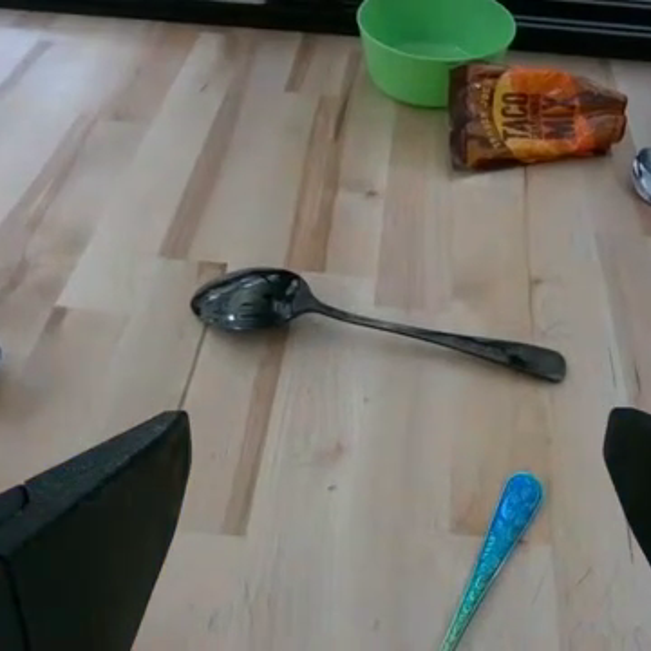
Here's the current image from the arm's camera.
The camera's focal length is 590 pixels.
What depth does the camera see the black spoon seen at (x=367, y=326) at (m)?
roughly 0.315m
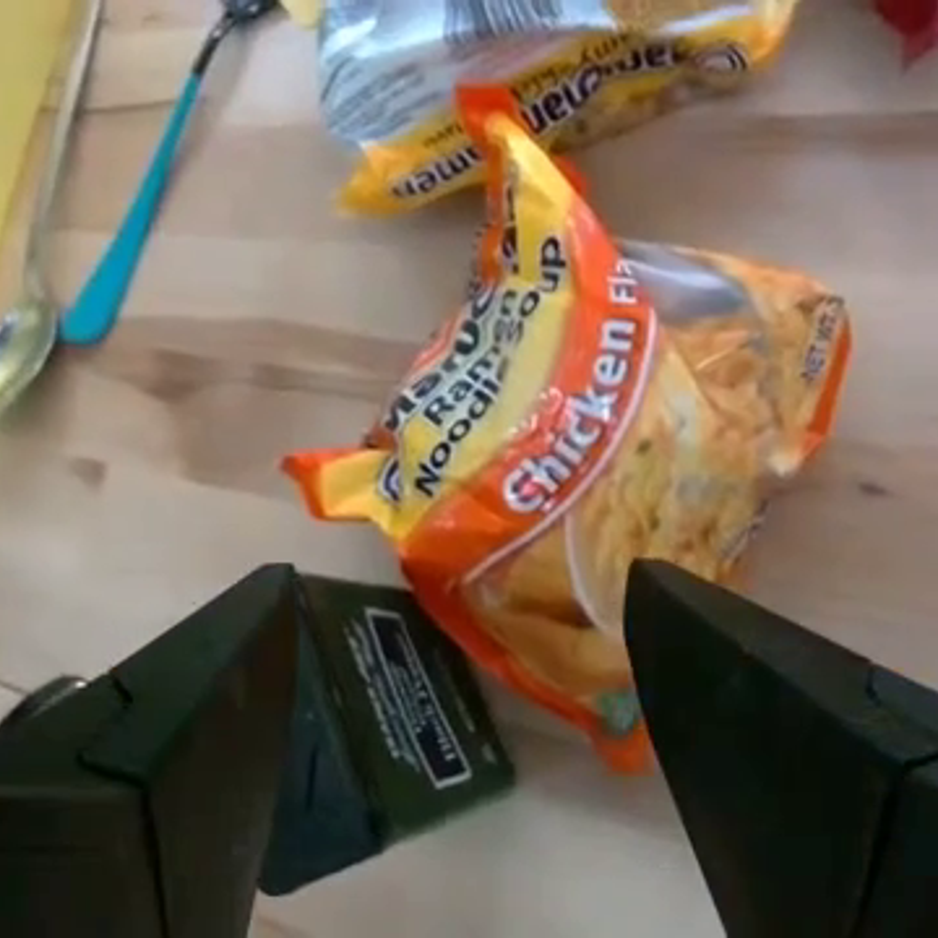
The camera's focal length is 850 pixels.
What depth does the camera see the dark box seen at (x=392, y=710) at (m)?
roughly 0.185m
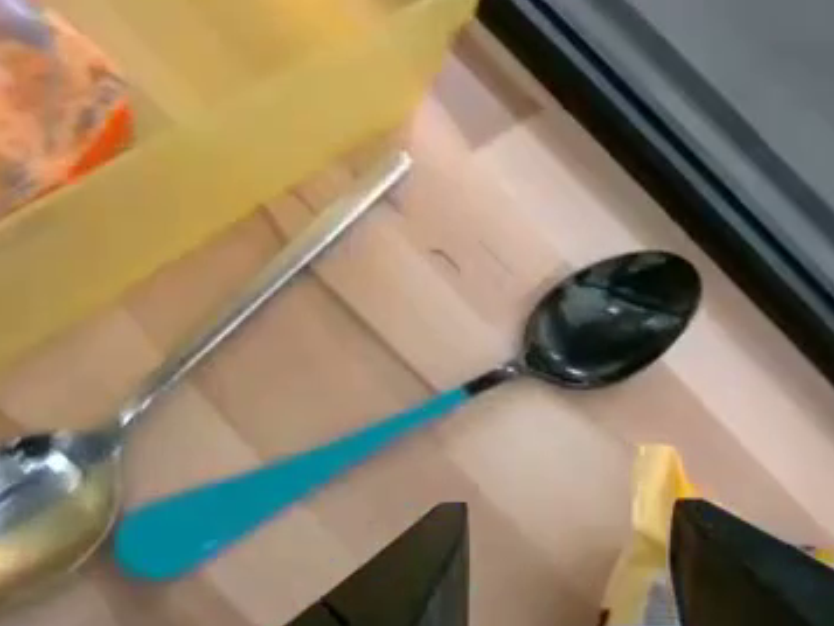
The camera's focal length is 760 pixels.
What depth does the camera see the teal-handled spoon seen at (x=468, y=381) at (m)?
roughly 0.253m
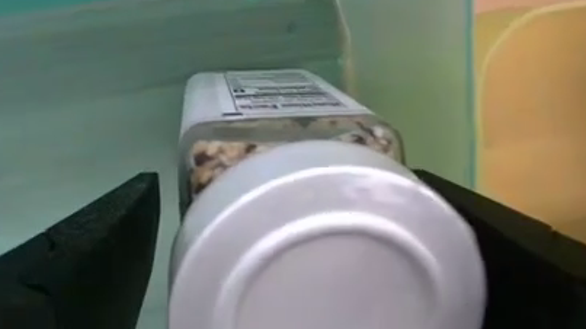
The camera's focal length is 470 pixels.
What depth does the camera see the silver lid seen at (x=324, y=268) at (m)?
roughly 0.064m
